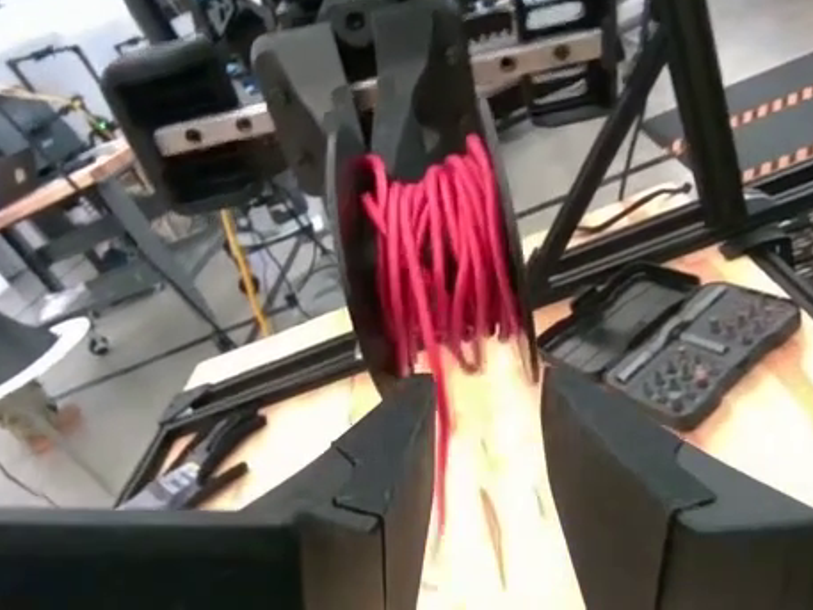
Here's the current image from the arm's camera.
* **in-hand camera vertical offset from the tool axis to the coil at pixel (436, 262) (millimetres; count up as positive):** +18
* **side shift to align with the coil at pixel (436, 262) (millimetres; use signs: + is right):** -12
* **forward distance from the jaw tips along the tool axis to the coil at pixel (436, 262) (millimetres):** 29
